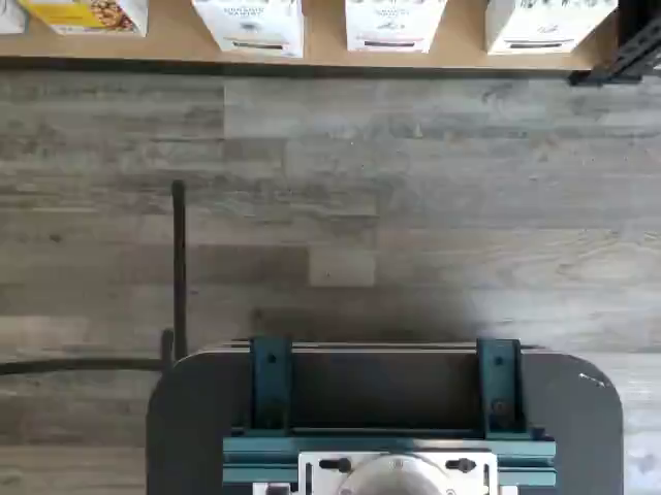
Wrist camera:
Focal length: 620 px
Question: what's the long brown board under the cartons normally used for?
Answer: It's a shelf, used for holding and displaying items.

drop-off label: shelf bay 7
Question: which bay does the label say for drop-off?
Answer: The label says shelf bay 7.

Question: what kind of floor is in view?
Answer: It's a grey-brown wood-look plank floor.

Question: Does the gap between the lens and the point at (144, 274) exceed 60 centimetres? (yes/no)
Answer: yes

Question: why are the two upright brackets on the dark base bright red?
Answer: They're not red, they're dark teal.

